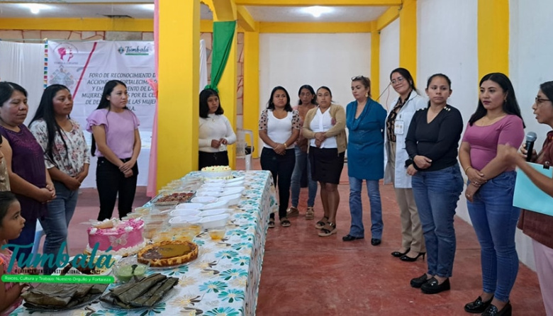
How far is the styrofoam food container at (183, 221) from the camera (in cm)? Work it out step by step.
Opposite edges: (168, 220), (202, 217)
Physical size ≈ 13.8 cm
Size in the image = sqrt((202 - 168)^2 + (220 - 217)^2) = 34 px
Focal length ≈ 430 px
Distance from the camera = focal length * physical size / size in the image = 430 * 13.8 / 34 = 174.5 cm
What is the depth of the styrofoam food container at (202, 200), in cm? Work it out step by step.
Opposite edges: (190, 200), (216, 200)
Physical size ≈ 12.8 cm
Size in the image = 216 - 190 = 26 px
Distance from the camera = focal length * physical size / size in the image = 430 * 12.8 / 26 = 211.7 cm
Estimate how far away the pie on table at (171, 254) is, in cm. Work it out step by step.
Opposite edges: (137, 255), (198, 252)
Physical size ≈ 19.9 cm
Size in the image = sqrt((198 - 137)^2 + (255 - 252)^2) = 61 px
Distance from the camera = focal length * physical size / size in the image = 430 * 19.9 / 61 = 140.3 cm
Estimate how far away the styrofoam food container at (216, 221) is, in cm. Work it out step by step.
Opposite edges: (199, 223), (229, 218)
Physical size ≈ 12.3 cm
Size in the image = sqrt((229 - 199)^2 + (223 - 218)^2) = 30 px
Distance from the camera = focal length * physical size / size in the image = 430 * 12.3 / 30 = 176.3 cm
